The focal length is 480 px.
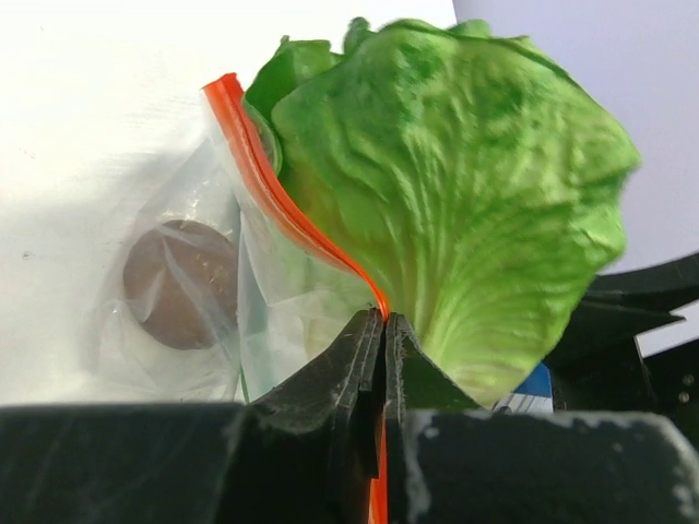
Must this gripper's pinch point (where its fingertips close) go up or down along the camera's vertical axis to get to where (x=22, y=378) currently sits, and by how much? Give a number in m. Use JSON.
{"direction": "down", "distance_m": 0.033}

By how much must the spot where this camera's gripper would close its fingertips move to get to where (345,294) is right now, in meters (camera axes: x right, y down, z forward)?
(-0.013, -0.008, 0.006)

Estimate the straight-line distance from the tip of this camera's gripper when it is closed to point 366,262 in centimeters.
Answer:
1.9

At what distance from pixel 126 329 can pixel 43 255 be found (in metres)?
0.052

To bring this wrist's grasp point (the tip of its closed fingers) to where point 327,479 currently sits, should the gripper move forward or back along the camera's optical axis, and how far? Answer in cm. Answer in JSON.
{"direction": "back", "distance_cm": 9.4}

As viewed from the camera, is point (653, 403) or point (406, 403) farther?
point (653, 403)

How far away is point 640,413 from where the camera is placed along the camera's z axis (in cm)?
20.6

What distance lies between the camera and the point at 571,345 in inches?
9.33

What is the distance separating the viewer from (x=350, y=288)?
154 mm

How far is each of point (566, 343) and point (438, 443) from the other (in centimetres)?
23.3

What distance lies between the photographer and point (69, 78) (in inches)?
10.28

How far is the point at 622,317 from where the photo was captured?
218mm

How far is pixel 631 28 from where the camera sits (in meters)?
0.659

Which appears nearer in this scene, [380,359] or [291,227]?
[380,359]

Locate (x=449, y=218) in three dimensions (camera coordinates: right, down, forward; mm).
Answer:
(31, -13, 145)

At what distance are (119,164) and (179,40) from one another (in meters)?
0.103

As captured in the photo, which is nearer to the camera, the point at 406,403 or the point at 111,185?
the point at 406,403

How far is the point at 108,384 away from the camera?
0.250 meters

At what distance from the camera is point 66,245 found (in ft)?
0.808

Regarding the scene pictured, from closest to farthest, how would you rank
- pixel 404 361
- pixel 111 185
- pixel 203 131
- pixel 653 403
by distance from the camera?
1. pixel 404 361
2. pixel 653 403
3. pixel 111 185
4. pixel 203 131

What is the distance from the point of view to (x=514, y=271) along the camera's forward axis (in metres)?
0.150

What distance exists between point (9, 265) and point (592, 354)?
0.930 feet

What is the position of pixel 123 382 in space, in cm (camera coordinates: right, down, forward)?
(-11.5, 6.2, 25.6)

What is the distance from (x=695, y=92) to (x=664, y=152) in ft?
0.292

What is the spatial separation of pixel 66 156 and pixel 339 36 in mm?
309

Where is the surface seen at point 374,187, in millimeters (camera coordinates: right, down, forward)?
(8, -23, 147)

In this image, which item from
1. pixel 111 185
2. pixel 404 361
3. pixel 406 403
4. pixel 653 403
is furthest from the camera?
pixel 111 185
